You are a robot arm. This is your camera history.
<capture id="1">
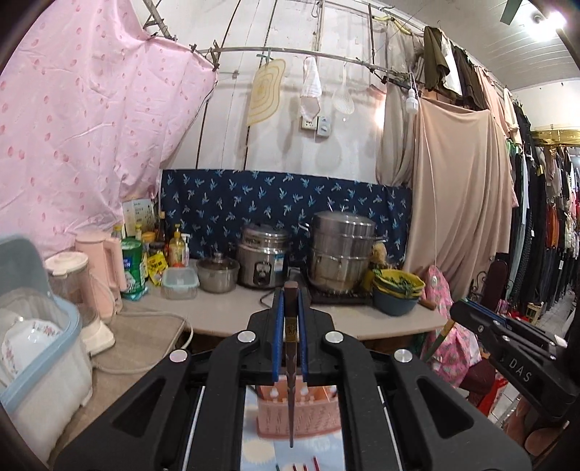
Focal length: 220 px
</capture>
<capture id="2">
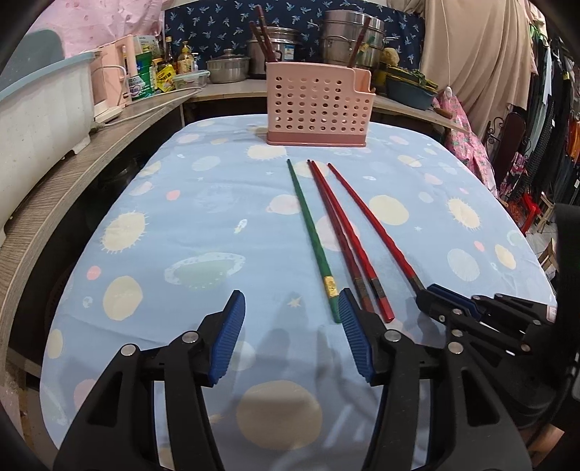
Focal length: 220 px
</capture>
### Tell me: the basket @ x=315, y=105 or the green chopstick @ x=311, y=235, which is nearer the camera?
The green chopstick

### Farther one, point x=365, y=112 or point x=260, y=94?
Point x=260, y=94

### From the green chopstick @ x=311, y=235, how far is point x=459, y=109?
About 1.220 metres

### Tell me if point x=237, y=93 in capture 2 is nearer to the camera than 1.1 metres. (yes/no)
Yes

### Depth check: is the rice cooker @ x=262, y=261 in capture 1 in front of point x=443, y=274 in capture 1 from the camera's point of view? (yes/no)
Yes

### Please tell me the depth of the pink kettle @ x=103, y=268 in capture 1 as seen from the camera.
About 0.461 metres

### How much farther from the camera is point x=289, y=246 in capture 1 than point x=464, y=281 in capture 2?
0.829 metres

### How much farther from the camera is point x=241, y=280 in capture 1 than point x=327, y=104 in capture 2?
0.644 metres

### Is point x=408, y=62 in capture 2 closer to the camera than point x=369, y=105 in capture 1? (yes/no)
Yes

